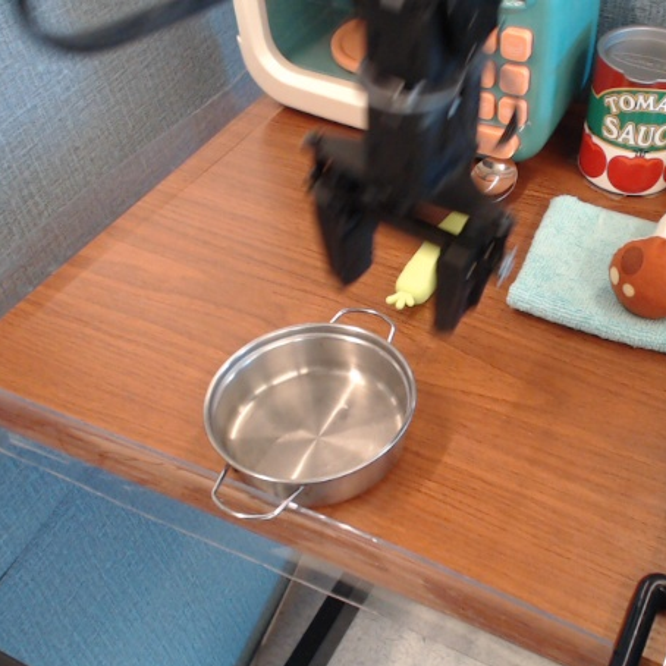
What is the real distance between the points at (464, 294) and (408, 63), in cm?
9.8
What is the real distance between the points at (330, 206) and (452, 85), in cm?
8.3
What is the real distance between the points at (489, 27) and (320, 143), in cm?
9.1
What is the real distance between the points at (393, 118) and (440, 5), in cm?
4.8
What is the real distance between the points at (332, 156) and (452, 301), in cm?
7.9
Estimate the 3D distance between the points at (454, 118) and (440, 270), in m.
0.062
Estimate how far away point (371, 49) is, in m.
0.322
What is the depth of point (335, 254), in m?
0.404
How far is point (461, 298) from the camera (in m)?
0.377
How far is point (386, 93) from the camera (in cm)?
32.4
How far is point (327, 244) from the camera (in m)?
0.402
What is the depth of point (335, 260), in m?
0.407
